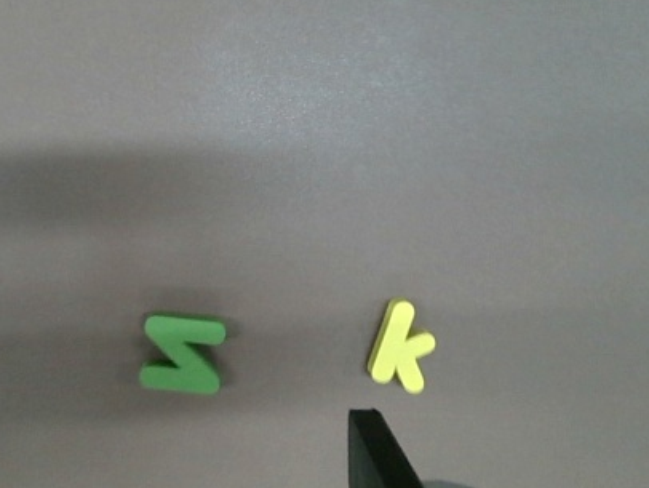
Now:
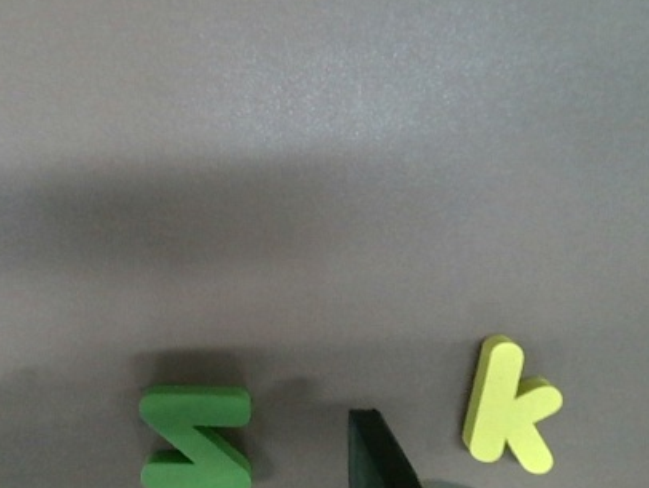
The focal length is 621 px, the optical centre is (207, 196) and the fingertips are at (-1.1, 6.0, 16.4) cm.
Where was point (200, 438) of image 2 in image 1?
[186, 350]
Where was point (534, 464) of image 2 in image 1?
[412, 387]
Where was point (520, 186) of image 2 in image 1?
[427, 198]
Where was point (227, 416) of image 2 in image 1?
[208, 336]
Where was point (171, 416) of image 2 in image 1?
[167, 334]
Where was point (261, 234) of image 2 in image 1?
[240, 208]
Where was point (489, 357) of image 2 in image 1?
[392, 311]
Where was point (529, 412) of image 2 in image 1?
[413, 350]
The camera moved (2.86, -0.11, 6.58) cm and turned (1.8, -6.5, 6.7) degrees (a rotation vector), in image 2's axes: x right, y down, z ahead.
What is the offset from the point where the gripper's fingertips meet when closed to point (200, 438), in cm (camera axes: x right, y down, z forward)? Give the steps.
Match in image 1: (186, 350)
Lens distortion: small
With the camera's turn undone = (186, 350) rotated by (-1.8, 6.5, -6.7) degrees = (276, 369)
Disparity in x = 276 - 200 = 76 px
Pixels from centre = 276 - 207 = 69 px
Depth = (focal length · move right - pixels from centre · move ahead) / disparity = (621 · 2.86 - 69 · 6.58) / 76 = (1776.06 - 454.02) / 76 = 1322.04 / 76 = 17.4 cm
Right of the camera = (x - centre x) · depth / focal length = (200 - 207) · 17.4 / 621 = -0.2 cm
Down from the camera = (y - centre y) · depth / focal length = (438 - 196) · 17.4 / 621 = 6.8 cm
Offset = (right, down, depth) - fingertips = (-0.2, 6.8, 17.4) - (-1.1, 6.0, 16.4) = (0.9, 0.8, 1.0) cm
Would the fingertips close on that exact spot? maybe
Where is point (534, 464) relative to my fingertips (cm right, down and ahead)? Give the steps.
Match in image 1: (412, 387)
Lens distortion: small
With the camera's turn undone = (412, 387) rotated by (-1.8, 6.5, -6.7) degrees = (520, 387)
Disparity in y = 387 - 464 = -77 px
Pixels from centre = 387 - 196 = 191 px
Depth = (focal length · move down - pixels from centre · move ahead) / disparity = (621 · (-0.11) - 191 · 6.58) / (-77) = (-68.31 - 1256.78) / (-77) = -1325.09 / (-77) = 17.2 cm
Right of the camera ≈ 9.1 cm
Down from the camera ≈ 7.6 cm
Offset = (right, down, depth) - fingertips = (9.1, 7.6, 17.2) - (-1.1, 6.0, 16.4) = (10.2, 1.6, 0.8) cm
Would the fingertips close on that exact spot? no
